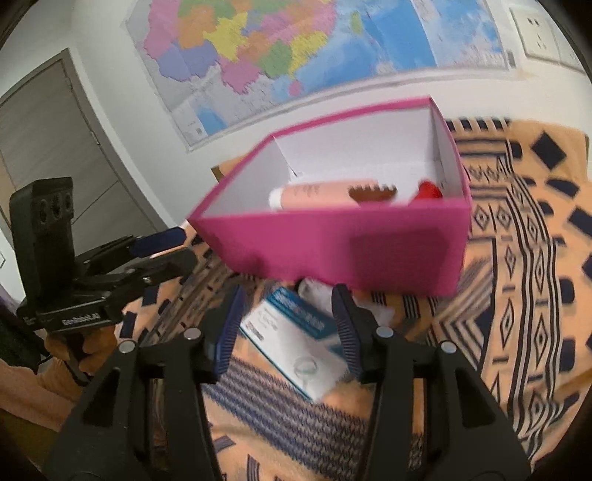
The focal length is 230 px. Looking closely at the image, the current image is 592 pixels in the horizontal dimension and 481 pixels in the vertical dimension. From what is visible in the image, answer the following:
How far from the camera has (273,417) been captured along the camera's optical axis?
14.4 centimetres

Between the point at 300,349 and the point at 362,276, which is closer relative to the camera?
the point at 300,349

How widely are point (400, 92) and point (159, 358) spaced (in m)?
0.43

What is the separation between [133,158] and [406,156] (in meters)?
1.44

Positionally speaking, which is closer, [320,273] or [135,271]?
[135,271]

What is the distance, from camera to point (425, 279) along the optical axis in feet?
0.51

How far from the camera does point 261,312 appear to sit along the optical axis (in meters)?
0.22

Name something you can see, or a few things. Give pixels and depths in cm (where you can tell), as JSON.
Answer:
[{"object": "brown comb-like scraper", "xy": [372, 192], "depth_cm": 27.2}, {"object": "open magenta box", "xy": [343, 248], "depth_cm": 17.3}, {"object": "pink tube", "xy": [315, 195], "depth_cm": 32.5}, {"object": "grey door", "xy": [55, 155]}]

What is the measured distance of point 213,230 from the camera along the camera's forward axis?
0.827ft

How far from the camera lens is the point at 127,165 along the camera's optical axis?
113.3cm

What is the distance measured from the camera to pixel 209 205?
0.979 ft

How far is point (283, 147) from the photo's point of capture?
415 mm

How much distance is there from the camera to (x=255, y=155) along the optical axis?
14.66 inches

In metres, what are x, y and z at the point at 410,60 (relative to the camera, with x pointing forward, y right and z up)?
(0.243, 0.196, 0.272)

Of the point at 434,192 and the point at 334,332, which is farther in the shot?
the point at 434,192

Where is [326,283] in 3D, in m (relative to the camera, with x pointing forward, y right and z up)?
(0.229, 0.041, -0.053)

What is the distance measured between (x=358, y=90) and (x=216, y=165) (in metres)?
0.48

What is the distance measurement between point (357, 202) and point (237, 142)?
1.432 ft
